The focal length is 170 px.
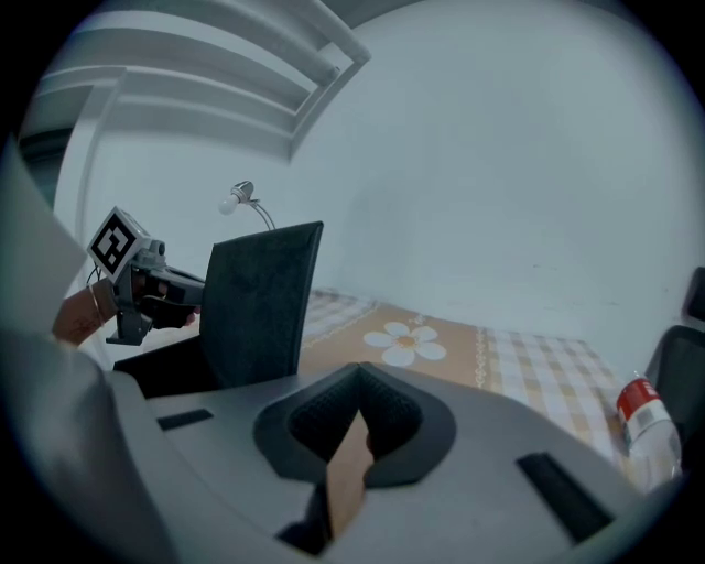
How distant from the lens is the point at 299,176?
73.9 centimetres

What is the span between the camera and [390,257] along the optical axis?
0.528 m

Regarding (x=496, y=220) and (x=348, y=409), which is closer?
(x=348, y=409)

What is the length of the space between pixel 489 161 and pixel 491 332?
1.485ft

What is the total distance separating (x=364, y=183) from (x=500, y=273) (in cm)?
51.5

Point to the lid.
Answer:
[263,302]

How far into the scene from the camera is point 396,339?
0.355 m

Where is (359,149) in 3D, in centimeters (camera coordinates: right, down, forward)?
(0.7, -49.6, 52.6)

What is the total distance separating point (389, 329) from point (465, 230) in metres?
0.331

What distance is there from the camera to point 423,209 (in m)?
0.444

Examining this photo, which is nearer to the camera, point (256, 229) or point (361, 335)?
point (361, 335)

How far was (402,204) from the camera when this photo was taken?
1.563 ft

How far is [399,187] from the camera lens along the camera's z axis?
47.2cm

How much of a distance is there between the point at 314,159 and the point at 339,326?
0.750 metres

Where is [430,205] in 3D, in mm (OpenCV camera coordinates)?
(208, -218, 430)

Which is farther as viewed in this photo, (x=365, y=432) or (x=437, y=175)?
(x=437, y=175)

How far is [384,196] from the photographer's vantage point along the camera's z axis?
0.505m

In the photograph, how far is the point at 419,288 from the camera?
487 mm
